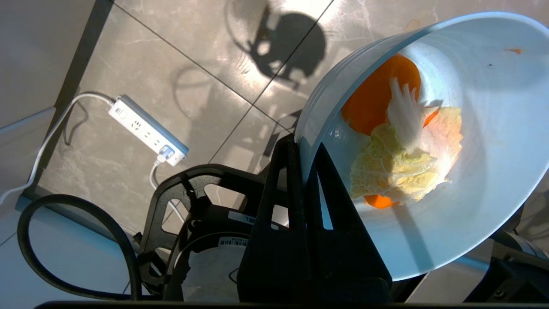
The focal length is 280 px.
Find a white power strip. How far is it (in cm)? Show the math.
Pixel: (126, 112)
Edge pixels: (115, 102), (183, 159)
Size in pixels = √((183 − 115)² + (159 − 102)²) = 89 px
True size ≈ 21.0 cm
Depth = focal length × true size / size in pixels = 280 × 21.0 / 89 = 66.1 cm
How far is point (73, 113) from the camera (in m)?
0.717
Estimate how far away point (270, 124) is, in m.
0.708
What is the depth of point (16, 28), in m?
0.397
